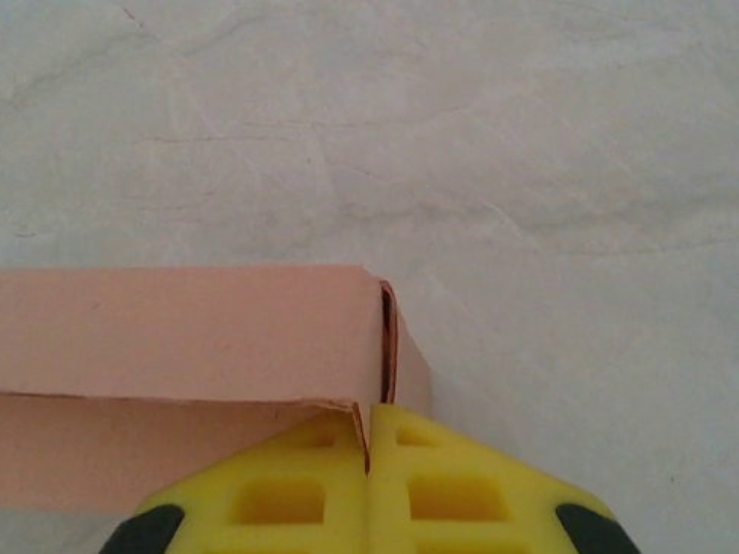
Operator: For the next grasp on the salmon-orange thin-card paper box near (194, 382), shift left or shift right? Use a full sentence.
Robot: To bring the tool in line with the salmon-orange thin-card paper box near (194, 382), nudge it left.
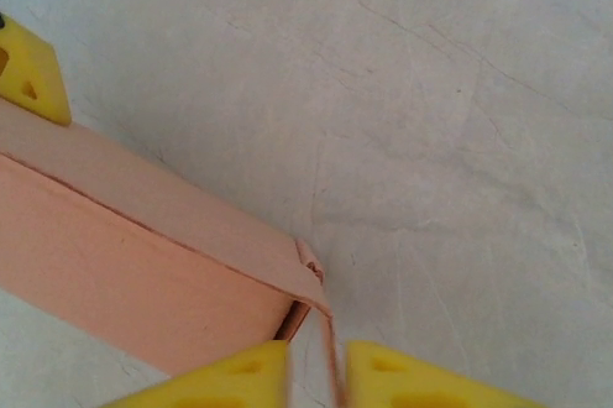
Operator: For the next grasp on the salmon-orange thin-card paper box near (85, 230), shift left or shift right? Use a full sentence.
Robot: To bring the tool in line with the salmon-orange thin-card paper box near (85, 230), nudge it left.
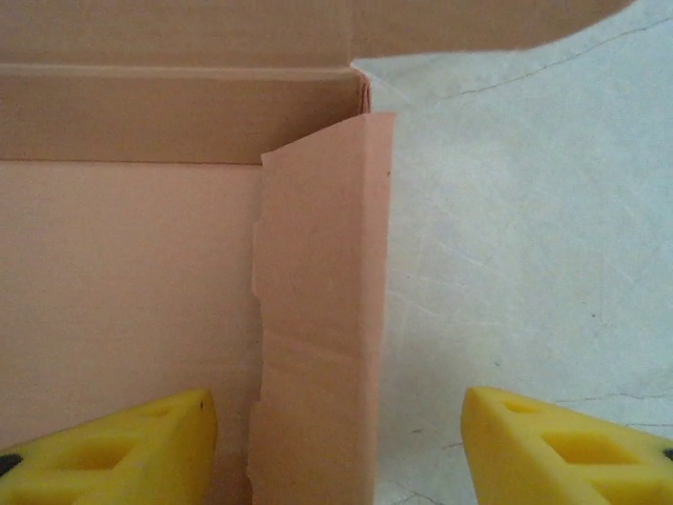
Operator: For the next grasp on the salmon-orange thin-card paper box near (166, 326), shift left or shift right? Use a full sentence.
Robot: To bring the tool in line with the salmon-orange thin-card paper box near (166, 326), nudge it left.
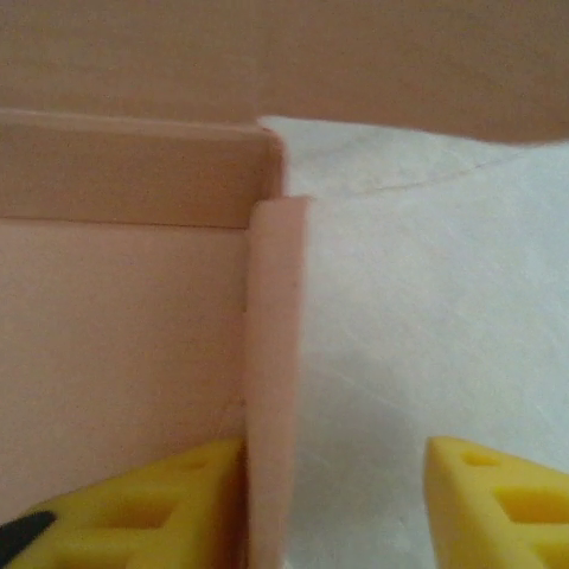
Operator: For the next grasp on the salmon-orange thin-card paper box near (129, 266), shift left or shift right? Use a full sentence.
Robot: To bring the tool in line with the salmon-orange thin-card paper box near (129, 266), nudge it left.
